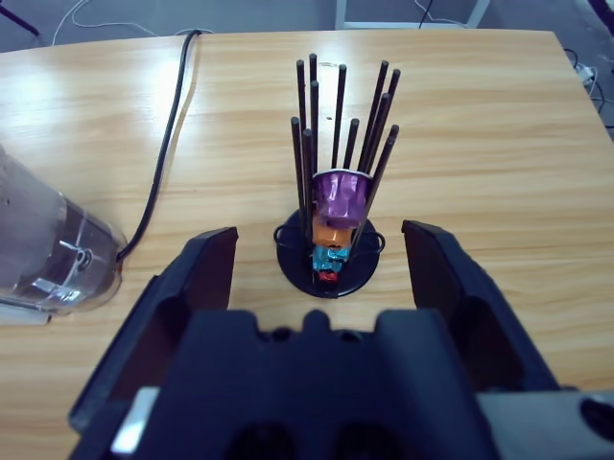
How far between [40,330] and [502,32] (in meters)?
0.73

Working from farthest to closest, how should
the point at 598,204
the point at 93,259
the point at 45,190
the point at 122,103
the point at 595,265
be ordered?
the point at 122,103 → the point at 598,204 → the point at 595,265 → the point at 93,259 → the point at 45,190

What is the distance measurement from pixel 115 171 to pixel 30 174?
0.494 feet

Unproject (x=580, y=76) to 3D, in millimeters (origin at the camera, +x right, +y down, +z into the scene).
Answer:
(1363, -862, 1403)

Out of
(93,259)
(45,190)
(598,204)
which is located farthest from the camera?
(598,204)

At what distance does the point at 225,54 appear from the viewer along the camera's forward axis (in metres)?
0.42

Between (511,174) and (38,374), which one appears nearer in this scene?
(38,374)

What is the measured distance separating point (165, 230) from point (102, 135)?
17.1 cm

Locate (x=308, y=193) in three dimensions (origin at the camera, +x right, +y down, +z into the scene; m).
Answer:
(-0.004, -0.029, 0.164)

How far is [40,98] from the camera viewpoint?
387mm

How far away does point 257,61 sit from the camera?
1.355 feet

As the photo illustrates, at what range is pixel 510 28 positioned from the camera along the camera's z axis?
1.60 m

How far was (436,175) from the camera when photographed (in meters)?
0.35

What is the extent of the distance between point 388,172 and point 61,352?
394 mm

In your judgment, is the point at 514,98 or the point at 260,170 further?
the point at 514,98

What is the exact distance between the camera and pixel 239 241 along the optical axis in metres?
0.31

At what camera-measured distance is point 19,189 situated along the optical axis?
0.18 m

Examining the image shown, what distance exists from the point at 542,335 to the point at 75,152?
1.885 feet

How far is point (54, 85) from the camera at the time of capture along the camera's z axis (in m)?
0.40

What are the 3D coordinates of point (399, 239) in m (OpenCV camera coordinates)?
(0.095, -0.005, 0.320)

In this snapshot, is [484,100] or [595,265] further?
[484,100]

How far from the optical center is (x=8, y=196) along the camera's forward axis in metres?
0.18

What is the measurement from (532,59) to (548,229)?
0.952 ft
